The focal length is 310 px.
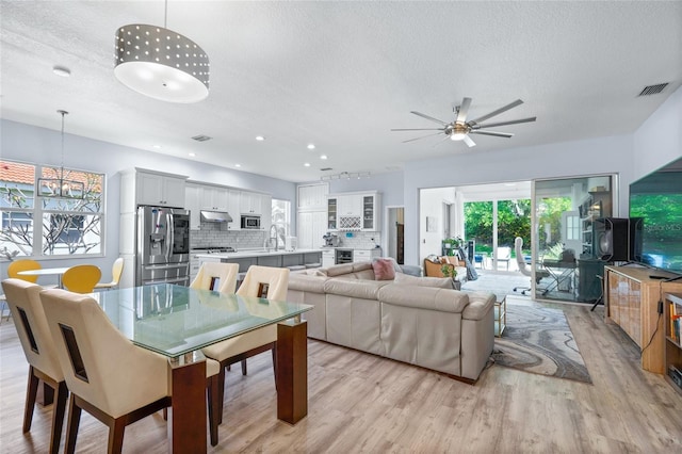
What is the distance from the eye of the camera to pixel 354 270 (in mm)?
5020

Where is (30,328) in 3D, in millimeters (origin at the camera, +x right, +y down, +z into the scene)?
(-1817, 595, 1840)

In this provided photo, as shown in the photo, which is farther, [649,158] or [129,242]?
[129,242]

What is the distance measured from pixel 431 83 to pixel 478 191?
797 cm

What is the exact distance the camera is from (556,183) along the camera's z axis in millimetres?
5688

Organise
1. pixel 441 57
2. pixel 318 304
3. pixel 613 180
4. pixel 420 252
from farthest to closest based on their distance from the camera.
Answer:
pixel 420 252 → pixel 613 180 → pixel 318 304 → pixel 441 57

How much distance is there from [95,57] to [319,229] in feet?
23.0

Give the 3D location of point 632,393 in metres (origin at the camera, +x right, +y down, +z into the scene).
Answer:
(2.27, 1.30, 2.45)

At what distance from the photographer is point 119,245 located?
5.73m

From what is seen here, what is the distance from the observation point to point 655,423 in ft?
6.77

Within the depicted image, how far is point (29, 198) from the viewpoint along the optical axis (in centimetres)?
485

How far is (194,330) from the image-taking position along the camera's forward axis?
1662mm

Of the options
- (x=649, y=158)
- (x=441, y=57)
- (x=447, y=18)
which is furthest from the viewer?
(x=649, y=158)

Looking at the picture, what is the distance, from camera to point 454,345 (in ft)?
8.72

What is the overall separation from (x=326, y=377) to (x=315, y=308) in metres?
1.02

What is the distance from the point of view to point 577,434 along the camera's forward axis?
1.96 metres

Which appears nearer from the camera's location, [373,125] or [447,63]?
[447,63]

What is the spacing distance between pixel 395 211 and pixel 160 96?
738 centimetres

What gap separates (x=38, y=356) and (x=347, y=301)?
2.36 metres

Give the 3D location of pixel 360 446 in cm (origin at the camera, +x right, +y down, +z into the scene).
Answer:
(12, 129, 186)

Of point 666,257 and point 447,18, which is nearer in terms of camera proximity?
point 447,18

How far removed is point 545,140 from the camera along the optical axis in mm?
5434

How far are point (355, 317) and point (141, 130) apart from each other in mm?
4472
